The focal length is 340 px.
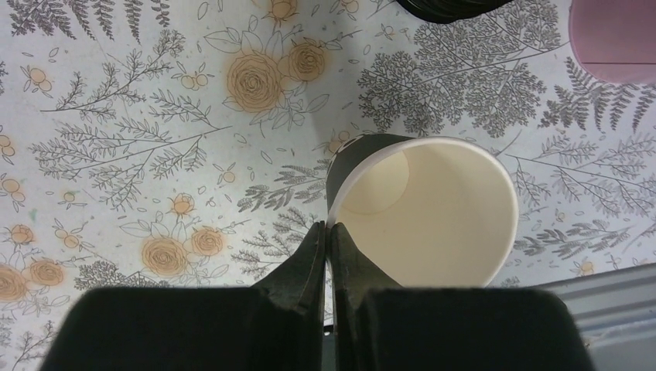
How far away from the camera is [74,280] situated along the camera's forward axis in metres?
0.30

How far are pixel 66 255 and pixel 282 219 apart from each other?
19.2 centimetres

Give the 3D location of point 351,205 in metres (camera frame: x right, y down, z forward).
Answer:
(0.014, 0.011, 0.234)

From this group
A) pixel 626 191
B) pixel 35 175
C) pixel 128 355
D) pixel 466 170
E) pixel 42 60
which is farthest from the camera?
pixel 626 191

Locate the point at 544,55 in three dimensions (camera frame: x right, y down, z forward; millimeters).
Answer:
(160, -101, 249)

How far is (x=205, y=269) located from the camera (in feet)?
0.98

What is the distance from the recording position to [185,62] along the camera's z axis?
239mm

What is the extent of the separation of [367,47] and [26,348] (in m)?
0.42

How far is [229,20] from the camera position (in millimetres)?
231

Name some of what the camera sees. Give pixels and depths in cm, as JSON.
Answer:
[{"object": "smooth pink cup", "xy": [615, 35], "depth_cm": 21.4}, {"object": "coffee cup", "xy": [433, 216], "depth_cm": 20.2}]

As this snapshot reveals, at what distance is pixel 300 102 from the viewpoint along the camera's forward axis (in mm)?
253

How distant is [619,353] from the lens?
0.36 metres

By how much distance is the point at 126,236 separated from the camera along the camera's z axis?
0.28 metres

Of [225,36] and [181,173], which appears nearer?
[225,36]

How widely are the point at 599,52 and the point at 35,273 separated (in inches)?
19.04

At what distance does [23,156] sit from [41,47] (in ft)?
0.28

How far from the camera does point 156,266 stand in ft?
0.97

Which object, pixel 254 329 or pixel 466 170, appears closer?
pixel 254 329
